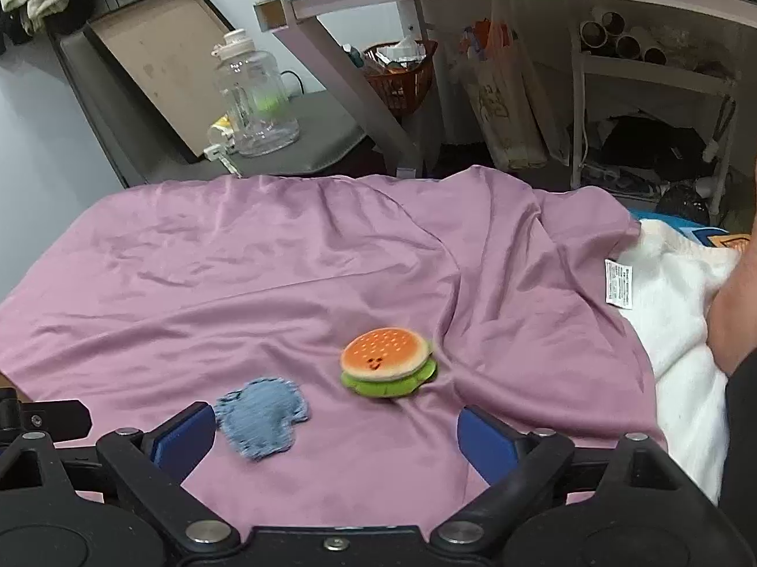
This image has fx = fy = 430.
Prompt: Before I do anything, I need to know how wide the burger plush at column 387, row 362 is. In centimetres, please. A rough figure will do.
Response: about 6 centimetres

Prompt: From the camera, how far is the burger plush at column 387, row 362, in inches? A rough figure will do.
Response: about 10 inches

